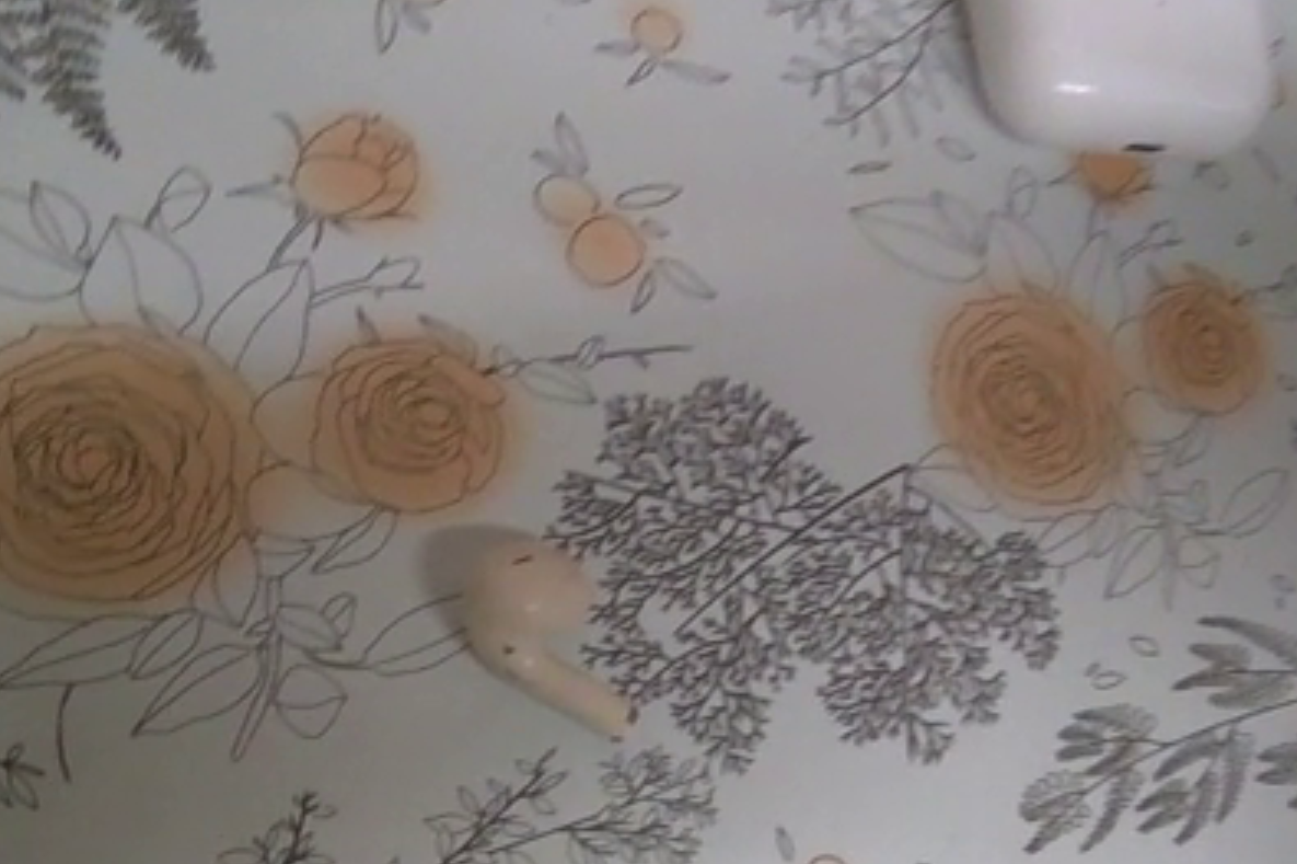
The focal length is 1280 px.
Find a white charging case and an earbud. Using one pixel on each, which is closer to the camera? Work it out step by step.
White charging case: at (1114, 31), depth ≈ 22.2 cm
Earbud: at (533, 592), depth ≈ 17.3 cm
Depths: 17.3 < 22.2
Closer: earbud
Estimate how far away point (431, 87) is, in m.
0.197
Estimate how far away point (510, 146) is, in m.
0.199
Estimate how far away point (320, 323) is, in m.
0.183
